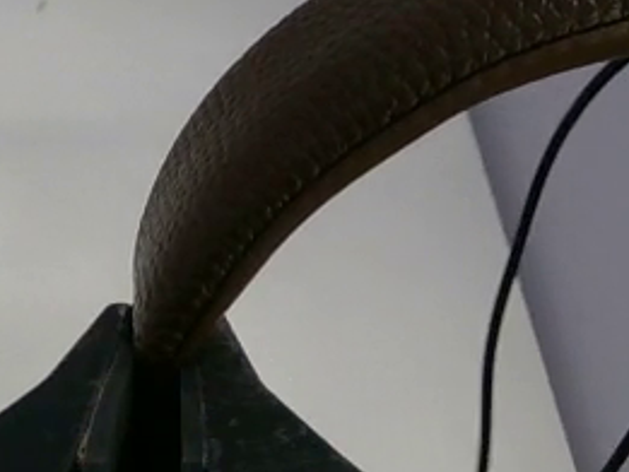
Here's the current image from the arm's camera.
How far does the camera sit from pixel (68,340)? 0.452 m
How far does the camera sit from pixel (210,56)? 0.596 m
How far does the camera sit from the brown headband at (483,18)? 0.103 m
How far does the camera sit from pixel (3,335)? 0.424 m
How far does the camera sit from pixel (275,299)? 0.582 m
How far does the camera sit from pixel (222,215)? 0.107 m
